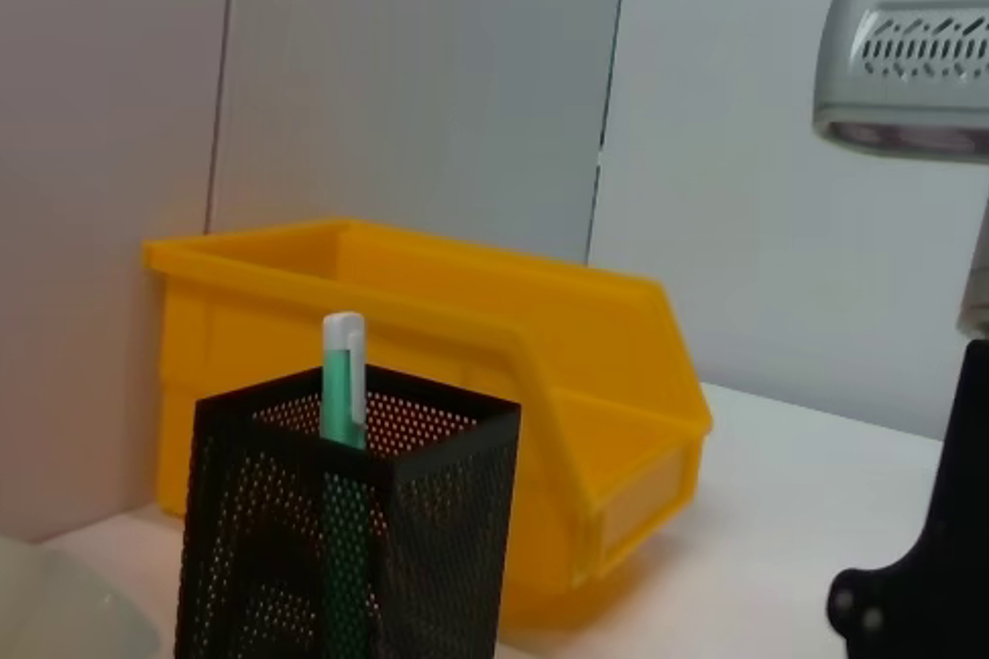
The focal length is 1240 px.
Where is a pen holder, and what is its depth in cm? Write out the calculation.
Location: (328, 548)
Edges: (187, 505), (507, 533)
Size in pixels = sqrt((507 - 187)^2 + (533 - 505)^2) = 321 px
Real size ≈ 9.6 cm
Distance = focal length * real size / size in pixels = 1240 * 9.6 / 321 = 37.1 cm
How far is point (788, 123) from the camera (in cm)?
86.6
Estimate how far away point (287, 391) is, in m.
0.396
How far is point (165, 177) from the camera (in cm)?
53.3
